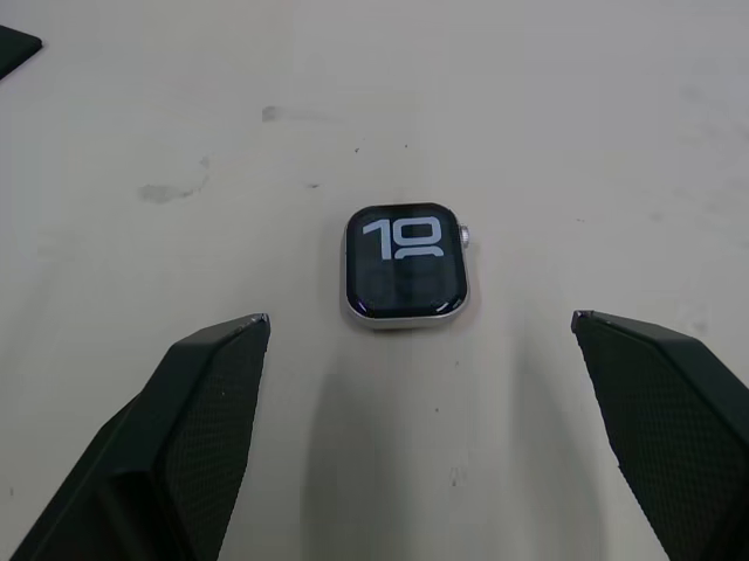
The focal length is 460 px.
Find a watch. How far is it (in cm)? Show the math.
Position in the image: (404, 250)
Endpoints: (343, 265), (465, 265)
Apparent size = 465 − 343 = 122 px
Physical size ≈ 3.4 cm
Depth = focal length × physical size / apparent size = 460 × 3.4 / 122 = 12.8 cm
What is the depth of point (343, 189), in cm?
15.7
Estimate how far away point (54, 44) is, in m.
0.206
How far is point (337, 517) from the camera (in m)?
0.107
